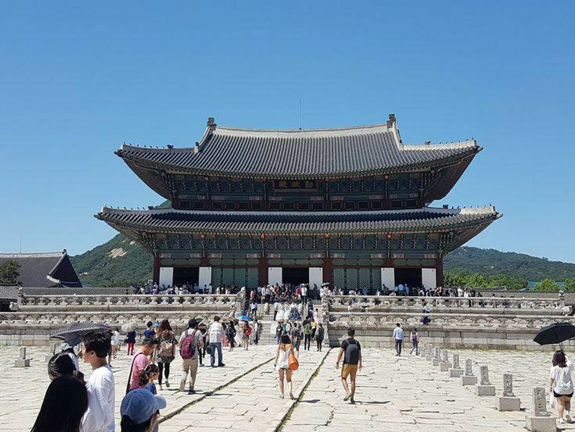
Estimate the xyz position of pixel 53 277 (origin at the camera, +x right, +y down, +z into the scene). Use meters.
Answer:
(-24.97, 6.54, 55.29)

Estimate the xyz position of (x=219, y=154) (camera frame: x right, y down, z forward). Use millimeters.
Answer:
(-5938, -5440, 45596)

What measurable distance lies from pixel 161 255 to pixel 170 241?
133 cm

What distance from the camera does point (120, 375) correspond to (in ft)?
56.0

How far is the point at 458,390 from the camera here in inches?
612

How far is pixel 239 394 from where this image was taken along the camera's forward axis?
43.9 ft

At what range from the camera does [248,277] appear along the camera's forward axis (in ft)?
131

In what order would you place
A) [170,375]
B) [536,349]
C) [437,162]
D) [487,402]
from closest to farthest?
1. [487,402]
2. [170,375]
3. [536,349]
4. [437,162]

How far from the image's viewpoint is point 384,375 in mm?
18264

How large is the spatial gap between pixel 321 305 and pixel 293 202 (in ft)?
43.3

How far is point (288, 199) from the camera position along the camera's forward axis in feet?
139

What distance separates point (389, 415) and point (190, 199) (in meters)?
32.7

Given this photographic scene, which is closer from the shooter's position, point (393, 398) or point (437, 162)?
point (393, 398)

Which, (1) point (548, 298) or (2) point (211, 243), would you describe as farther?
(2) point (211, 243)

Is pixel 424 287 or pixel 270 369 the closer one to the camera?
pixel 270 369

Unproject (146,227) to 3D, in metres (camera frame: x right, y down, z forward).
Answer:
(-10.24, 0.86, 37.75)

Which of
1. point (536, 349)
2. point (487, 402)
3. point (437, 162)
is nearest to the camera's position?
point (487, 402)

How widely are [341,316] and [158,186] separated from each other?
896 inches

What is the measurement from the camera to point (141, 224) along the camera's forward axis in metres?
38.0

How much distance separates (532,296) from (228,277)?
2708cm

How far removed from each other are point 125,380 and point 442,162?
1145 inches

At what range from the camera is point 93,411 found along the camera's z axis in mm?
5177

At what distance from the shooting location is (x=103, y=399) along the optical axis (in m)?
5.36
